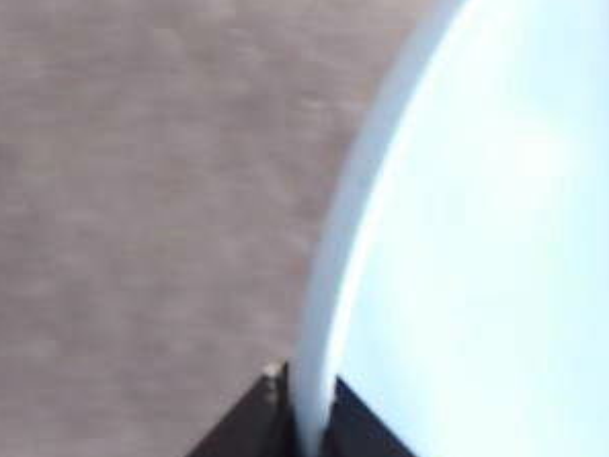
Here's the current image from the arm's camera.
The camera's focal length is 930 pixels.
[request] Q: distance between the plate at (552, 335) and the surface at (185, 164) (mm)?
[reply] Roughly 223 mm in a straight line.
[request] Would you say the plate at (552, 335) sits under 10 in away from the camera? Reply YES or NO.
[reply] YES
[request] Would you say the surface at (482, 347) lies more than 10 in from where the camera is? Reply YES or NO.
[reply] NO
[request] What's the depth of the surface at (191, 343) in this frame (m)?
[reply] The surface at (191, 343) sits about 0.348 m away.
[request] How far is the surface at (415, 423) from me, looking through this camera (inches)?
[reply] 6.2 in from the camera.
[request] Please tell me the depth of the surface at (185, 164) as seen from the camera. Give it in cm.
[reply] I'd estimate 37.7 cm.
